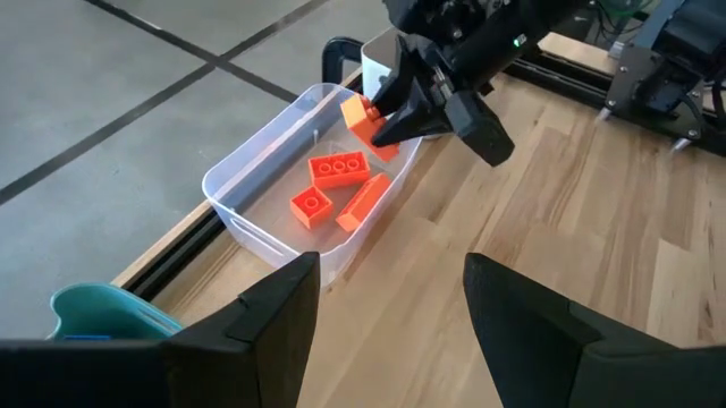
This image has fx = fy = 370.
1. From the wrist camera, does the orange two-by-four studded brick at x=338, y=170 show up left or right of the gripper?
It's left for the orange two-by-four studded brick at x=338, y=170.
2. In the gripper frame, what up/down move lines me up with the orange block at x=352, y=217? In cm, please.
The up/down move of the end effector in its own frame that lines it up with the orange block at x=352, y=217 is 8.1 centimeters down.
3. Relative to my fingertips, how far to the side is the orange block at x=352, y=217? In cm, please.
Estimate: 2.4 centimeters left.
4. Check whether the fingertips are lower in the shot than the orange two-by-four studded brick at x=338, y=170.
Yes.
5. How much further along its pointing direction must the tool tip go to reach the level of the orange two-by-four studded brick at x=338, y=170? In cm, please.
Still 30.2 centimeters.
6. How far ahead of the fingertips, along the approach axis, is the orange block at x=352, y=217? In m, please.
0.250 meters.
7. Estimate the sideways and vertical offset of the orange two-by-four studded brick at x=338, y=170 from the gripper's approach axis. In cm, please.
To center the orange two-by-four studded brick at x=338, y=170 on the tool axis, the gripper moves 4.1 centimeters left and 4.6 centimeters down.
